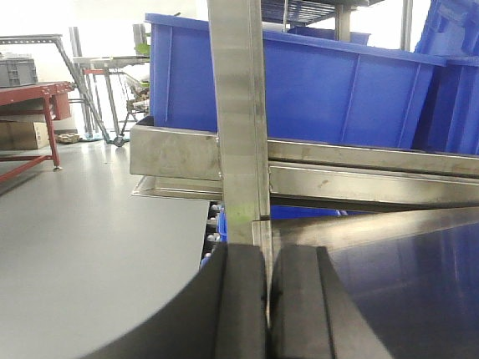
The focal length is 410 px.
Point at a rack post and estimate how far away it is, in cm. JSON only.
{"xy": [238, 125], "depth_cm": 51.1}
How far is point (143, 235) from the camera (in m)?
2.047
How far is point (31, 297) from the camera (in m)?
1.525
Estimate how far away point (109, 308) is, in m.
1.440
